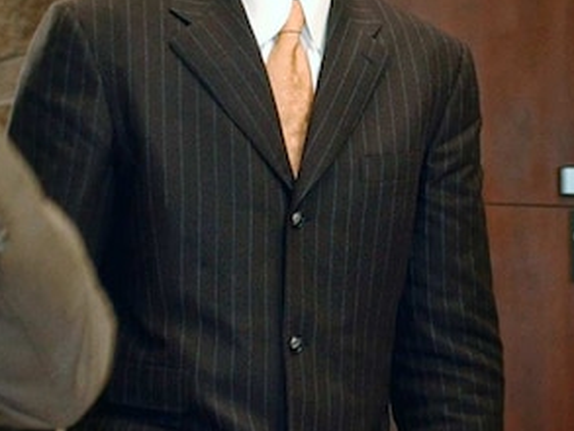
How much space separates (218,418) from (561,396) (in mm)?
1278

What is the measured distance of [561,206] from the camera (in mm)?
4073

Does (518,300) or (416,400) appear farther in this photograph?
(518,300)

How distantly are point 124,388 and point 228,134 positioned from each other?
0.38 metres

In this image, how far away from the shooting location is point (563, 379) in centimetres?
403

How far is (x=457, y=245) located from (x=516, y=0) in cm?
110

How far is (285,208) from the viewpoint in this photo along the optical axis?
9.88 feet

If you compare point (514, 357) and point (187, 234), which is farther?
point (514, 357)

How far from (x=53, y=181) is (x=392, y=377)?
1.86 feet

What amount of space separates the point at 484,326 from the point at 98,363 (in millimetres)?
1261

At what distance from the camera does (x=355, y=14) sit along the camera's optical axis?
3204 mm

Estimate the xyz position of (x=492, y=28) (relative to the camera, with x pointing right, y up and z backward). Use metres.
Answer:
(0.38, 0.35, -4.10)

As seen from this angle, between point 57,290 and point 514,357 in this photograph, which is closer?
point 57,290

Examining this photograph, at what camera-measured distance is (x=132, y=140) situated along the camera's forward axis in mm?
3046

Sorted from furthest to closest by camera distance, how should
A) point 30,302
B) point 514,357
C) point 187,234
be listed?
point 514,357 → point 187,234 → point 30,302

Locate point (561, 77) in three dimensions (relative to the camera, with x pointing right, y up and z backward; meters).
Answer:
(0.51, 0.26, -4.12)

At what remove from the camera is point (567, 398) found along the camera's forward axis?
4.03 meters

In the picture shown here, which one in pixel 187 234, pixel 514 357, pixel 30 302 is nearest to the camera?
pixel 30 302

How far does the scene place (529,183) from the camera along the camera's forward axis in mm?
4064

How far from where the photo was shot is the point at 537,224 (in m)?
4.06

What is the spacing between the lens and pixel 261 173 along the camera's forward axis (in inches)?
119

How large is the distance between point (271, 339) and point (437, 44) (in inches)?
21.9

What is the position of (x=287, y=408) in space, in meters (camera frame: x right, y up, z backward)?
(0.00, -0.25, -2.92)
